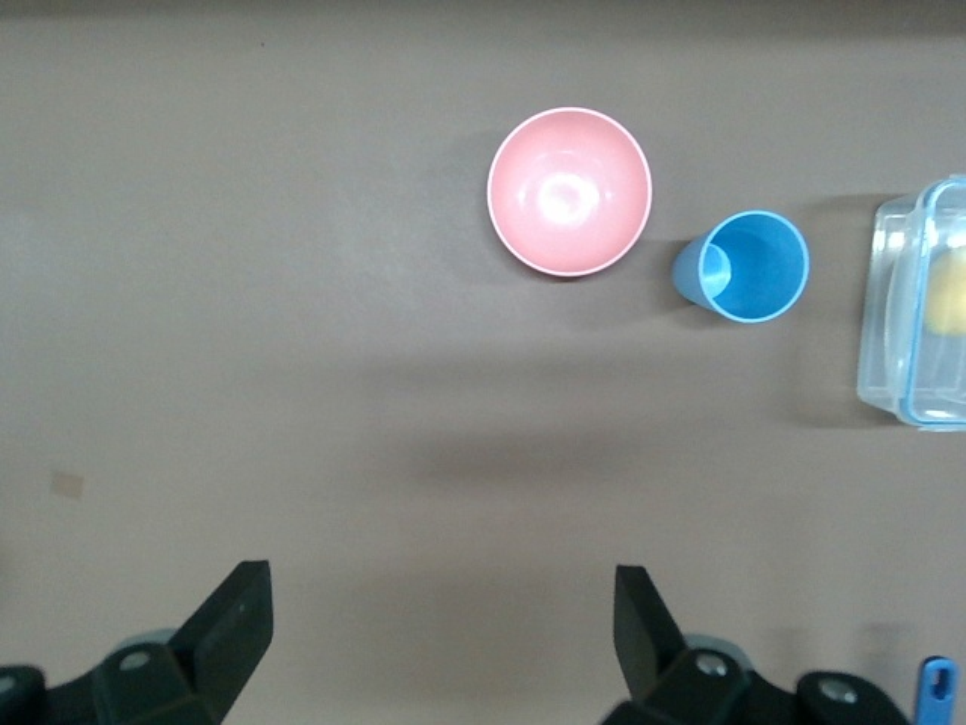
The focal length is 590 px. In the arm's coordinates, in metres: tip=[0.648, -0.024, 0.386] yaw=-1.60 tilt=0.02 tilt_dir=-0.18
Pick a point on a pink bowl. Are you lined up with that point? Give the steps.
Pink bowl: at (568, 189)
Where the gripper would land: (470, 390)
Error right in the image ≈ 0.091 m
Error up in the image ≈ 0.182 m
Image right, in the arm's axes = (cos(yaw), sin(yaw)) = (cos(-1.60), sin(-1.60)) = (-0.029, -1.000)
Image up, in the arm's axes = (-sin(yaw), cos(yaw)) = (1.000, -0.029)
Move = error right * image right + error up * image up = 0.091 * (-0.029, -1.000) + 0.182 * (1.000, -0.029) = (0.179, -0.096) m
Goal = tip + move = (0.648, -0.024) + (0.179, -0.096) = (0.827, -0.120) m
Length of the move = sqrt(0.179^2 + (-0.096)^2) = 0.203 m
Lined up (within 0.02 m)? 0.203 >= 0.02, so no
